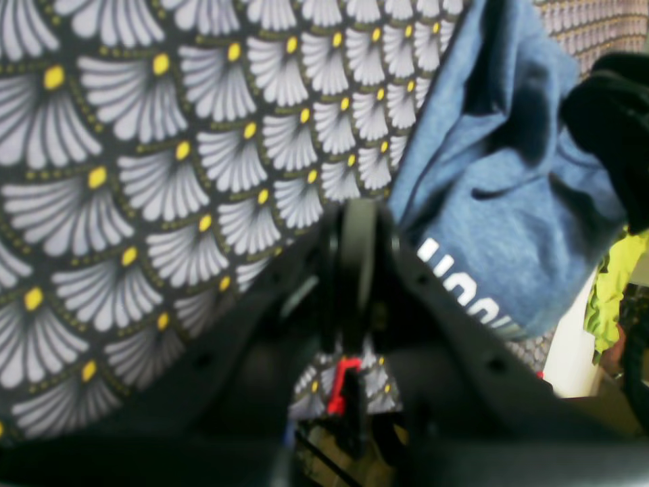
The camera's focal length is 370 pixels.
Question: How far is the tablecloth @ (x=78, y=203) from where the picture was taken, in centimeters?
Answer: Approx. 11.4 centimeters

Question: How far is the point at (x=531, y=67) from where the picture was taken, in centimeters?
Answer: Approx. 21.3 centimeters

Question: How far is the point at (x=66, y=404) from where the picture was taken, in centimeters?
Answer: Approx. 12.2 centimeters

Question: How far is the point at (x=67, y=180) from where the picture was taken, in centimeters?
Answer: Approx. 11.1 centimeters

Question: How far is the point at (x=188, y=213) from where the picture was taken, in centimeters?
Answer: Approx. 13.8 centimeters

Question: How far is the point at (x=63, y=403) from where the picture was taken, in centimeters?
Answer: Approx. 12.1 centimeters

